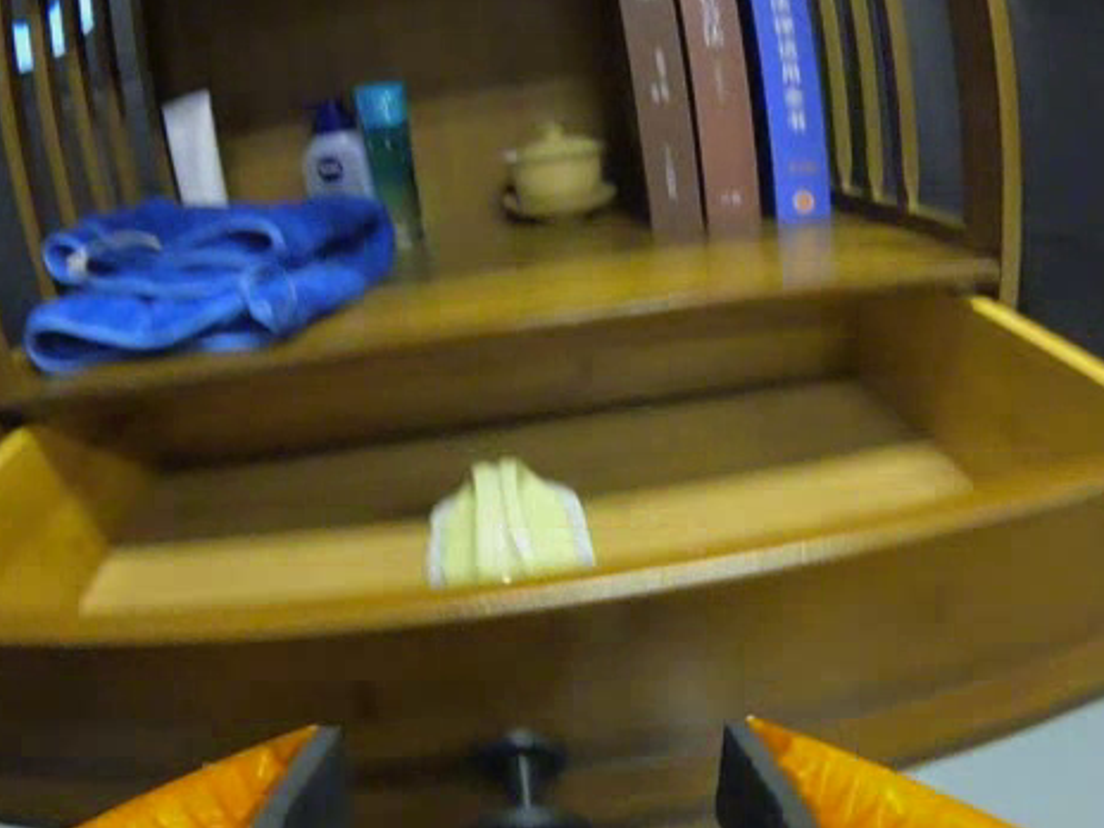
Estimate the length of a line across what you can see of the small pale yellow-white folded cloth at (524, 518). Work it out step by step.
True size ~ 7.3 cm
Edge pixels: (430, 532), (583, 510)
Size in the image = sqrt((583 - 430)**2 + (532 - 510)**2) = 155 px
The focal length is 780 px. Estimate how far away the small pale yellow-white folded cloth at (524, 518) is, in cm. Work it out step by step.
Depth = focal length * true size / size in the image = 780 * 7.3 / 155 = 36.7 cm
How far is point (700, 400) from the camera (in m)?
0.498
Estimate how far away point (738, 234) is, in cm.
46.6
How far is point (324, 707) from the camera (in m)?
0.165
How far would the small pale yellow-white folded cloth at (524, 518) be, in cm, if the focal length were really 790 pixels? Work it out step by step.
Depth = focal length * true size / size in the image = 790 * 7.3 / 155 = 37.2 cm
